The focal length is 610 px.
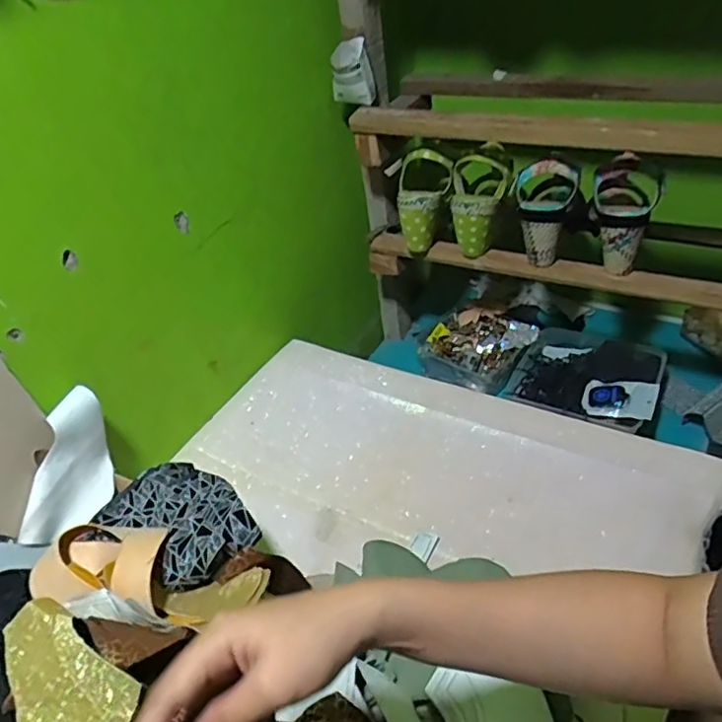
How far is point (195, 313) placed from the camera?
770mm

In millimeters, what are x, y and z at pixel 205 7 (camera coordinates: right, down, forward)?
(-173, -395, 687)

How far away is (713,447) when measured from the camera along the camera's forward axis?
2.777 feet

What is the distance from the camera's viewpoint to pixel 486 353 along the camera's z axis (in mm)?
976

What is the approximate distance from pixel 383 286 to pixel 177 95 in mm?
483

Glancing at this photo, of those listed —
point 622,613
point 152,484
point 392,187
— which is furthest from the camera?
point 392,187

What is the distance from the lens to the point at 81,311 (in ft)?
2.064

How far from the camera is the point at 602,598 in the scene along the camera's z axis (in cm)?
36.1

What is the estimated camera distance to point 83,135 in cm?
59.7

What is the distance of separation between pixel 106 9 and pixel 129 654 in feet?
1.847

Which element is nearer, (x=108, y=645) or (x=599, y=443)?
(x=108, y=645)

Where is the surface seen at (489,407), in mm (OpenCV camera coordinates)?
(165, 60, 787)

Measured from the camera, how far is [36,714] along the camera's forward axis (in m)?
0.423

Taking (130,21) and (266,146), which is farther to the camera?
(266,146)

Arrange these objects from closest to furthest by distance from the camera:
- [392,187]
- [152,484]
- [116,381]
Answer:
[152,484] → [116,381] → [392,187]

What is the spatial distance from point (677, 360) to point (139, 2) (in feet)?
2.914

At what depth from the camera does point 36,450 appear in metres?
0.593

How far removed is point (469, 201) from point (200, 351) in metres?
0.405

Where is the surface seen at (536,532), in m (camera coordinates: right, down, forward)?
(0.189, 0.185, 0.665)

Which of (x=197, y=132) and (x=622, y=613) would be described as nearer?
(x=622, y=613)

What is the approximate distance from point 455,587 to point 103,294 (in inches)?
19.07

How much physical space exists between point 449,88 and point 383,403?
0.469 m

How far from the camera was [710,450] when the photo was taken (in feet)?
2.803
